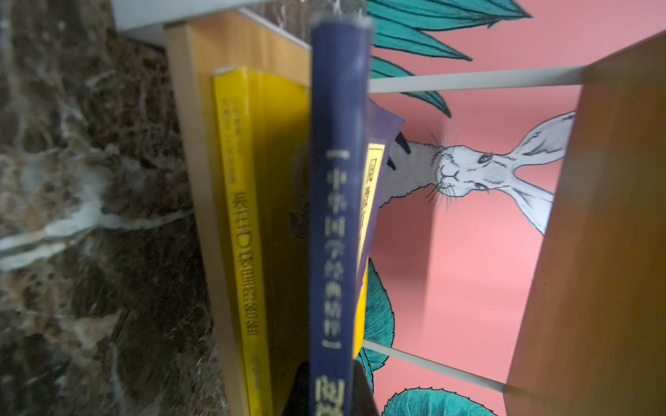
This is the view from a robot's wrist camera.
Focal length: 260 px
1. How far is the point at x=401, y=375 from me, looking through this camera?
Looks like 468 mm.
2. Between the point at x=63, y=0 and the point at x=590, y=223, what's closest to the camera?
Closer: the point at x=63, y=0
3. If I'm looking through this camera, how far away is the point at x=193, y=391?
139 mm.
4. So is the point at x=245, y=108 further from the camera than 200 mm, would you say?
no
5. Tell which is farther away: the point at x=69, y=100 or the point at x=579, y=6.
It's the point at x=579, y=6.
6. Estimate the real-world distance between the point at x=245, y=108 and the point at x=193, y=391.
I get 144 mm.
